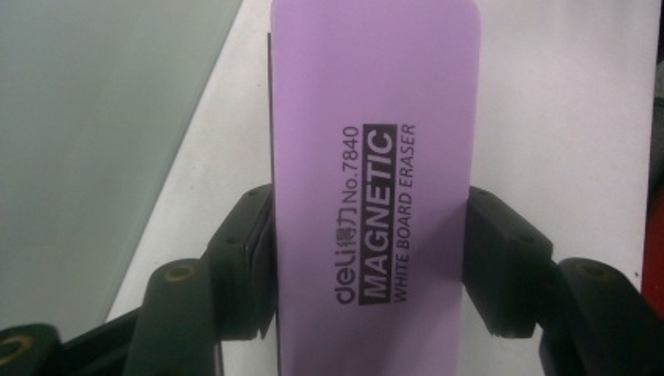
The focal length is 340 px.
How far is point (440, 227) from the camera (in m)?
0.080
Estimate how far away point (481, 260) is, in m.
0.076
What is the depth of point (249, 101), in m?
0.146
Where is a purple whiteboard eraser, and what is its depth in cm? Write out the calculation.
Location: (375, 58)
Edges: (276, 188), (467, 188)
Span in pixels = 467 - 276 = 191 px
Real span ≈ 4.4 cm
Depth = focal length · real span / span in pixels = 340 · 4.4 / 191 = 7.8 cm
